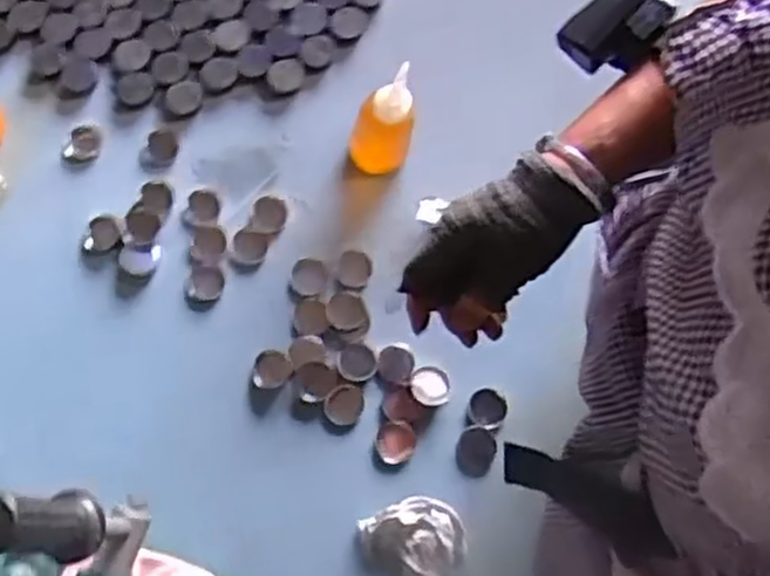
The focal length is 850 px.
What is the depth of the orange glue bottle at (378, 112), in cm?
75.0
